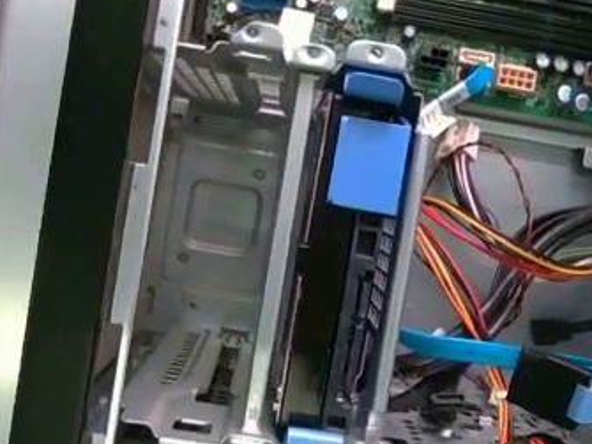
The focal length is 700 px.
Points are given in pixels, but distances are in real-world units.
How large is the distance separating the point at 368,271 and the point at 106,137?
84mm

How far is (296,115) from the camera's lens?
20.4 centimetres

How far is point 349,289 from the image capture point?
0.209 metres

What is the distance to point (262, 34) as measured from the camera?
0.650 ft

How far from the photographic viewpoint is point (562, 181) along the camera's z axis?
1.174 ft

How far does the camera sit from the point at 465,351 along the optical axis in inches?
9.79

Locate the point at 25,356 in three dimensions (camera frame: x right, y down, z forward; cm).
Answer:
(-7.2, 3.6, 18.7)

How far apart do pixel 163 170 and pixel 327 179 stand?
0.554 ft

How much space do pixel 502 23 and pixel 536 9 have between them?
0.019 metres

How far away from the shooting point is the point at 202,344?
31.7 centimetres

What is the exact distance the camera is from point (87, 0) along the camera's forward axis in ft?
0.597

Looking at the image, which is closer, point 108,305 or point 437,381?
point 108,305

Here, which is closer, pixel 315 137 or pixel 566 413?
pixel 566 413

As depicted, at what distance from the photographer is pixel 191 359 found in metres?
0.286

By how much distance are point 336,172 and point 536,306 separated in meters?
0.207

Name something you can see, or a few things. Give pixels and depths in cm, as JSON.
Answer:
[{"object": "disk", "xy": [356, 289], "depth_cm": 20.9}]

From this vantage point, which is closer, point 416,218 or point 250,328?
point 416,218

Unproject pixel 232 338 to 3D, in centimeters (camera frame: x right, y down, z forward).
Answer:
(-3.1, 5.7, 34.2)
